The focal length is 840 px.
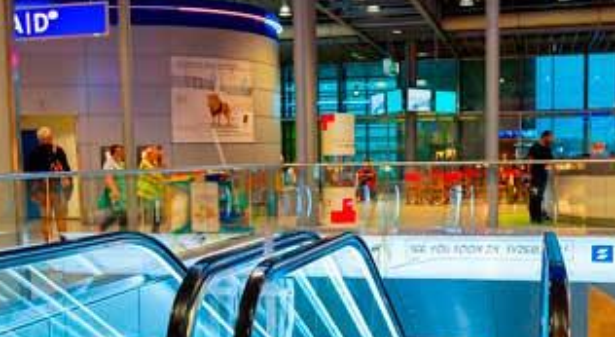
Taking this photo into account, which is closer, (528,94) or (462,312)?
(462,312)

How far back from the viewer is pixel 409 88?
27227mm

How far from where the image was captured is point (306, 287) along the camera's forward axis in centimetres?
587

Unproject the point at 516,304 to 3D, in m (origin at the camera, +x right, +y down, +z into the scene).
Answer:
(2.77, 1.82, 11.39)

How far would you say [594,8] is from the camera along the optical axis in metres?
23.2

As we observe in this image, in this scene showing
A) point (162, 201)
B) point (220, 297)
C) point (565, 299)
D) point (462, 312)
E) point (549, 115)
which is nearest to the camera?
point (565, 299)

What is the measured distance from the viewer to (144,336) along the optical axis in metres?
6.47

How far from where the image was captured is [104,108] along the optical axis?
49.3ft

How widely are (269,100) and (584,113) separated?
566 inches

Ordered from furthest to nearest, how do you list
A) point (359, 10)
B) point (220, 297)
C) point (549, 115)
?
point (549, 115) → point (359, 10) → point (220, 297)

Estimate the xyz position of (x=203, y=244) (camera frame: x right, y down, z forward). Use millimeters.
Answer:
(-1291, 940, 10346)

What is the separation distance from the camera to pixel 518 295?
1122 cm

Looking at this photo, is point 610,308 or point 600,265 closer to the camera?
point 610,308

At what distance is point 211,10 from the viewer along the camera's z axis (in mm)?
15864

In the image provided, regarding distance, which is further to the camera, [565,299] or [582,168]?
[582,168]

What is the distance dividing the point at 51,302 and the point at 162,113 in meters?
10.1

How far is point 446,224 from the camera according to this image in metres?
11.3

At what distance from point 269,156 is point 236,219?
21.8ft

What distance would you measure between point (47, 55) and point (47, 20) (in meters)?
5.22

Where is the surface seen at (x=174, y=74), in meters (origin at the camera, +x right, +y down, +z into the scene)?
(-2.44, -1.70, 15.35)

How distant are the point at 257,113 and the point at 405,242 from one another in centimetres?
651

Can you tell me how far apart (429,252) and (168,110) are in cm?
619

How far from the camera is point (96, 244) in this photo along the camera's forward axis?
5.28 meters
